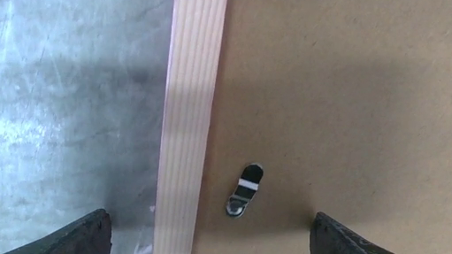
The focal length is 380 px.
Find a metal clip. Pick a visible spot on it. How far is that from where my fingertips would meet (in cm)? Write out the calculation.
Where the fingertips would meet: at (209, 218), depth ≈ 14.9 cm
Metal clip: at (245, 191), depth ≈ 15.0 cm
Forward = object depth − fingertip depth = 15.0 − 14.9 = 0.1 cm
Right of the fingertips ≈ 1.4 cm
Down from the fingertips ≈ -1.0 cm
Total distance = √(forward² + right² + down²) = √(0.1² + 1.4² + (-1.0)²) = 1.7 cm
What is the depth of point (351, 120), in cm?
14.1
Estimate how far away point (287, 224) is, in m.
0.16
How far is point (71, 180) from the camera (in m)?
0.14
